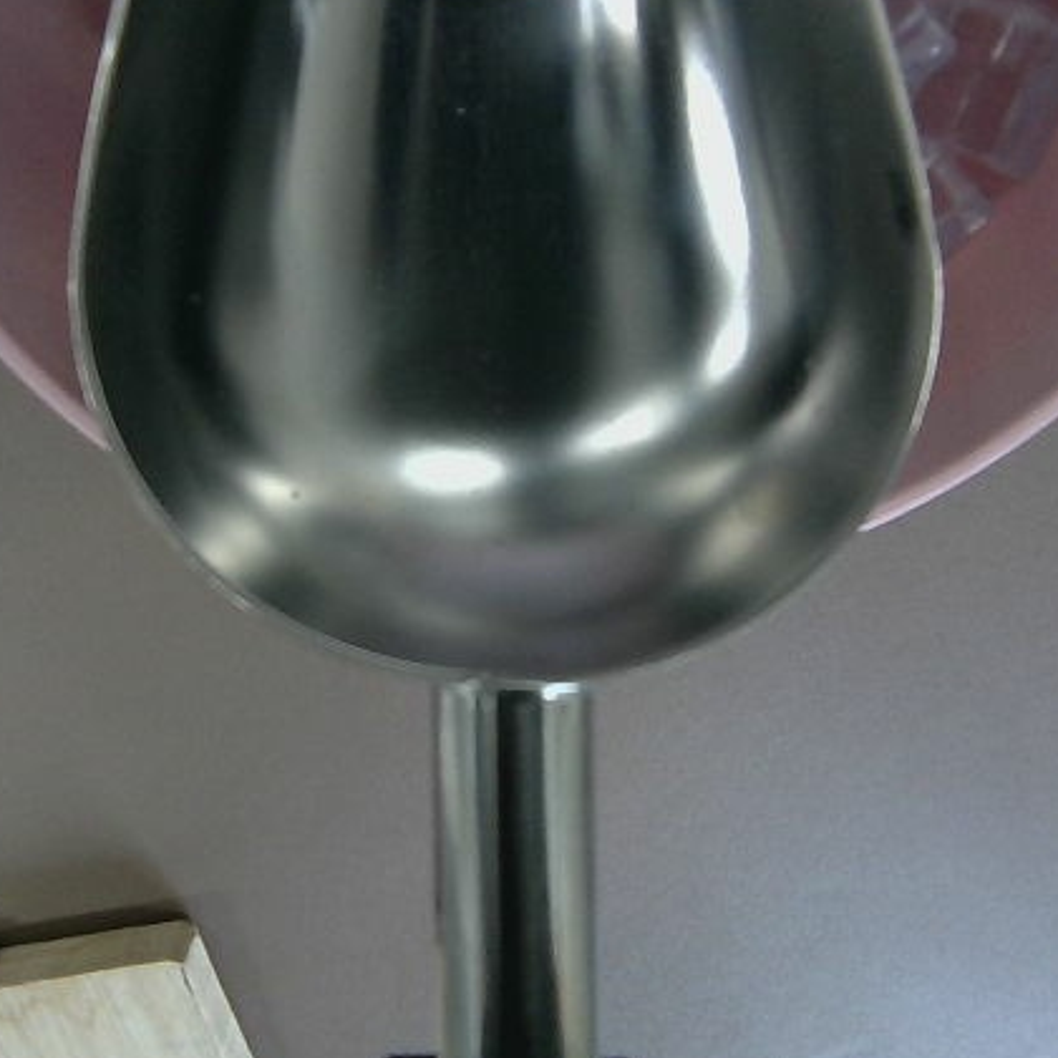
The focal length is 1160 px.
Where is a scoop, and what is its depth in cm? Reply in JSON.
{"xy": [502, 278], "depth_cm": 14.9}
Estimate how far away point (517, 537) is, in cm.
14.1
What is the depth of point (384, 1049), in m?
0.352
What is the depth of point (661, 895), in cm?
32.6
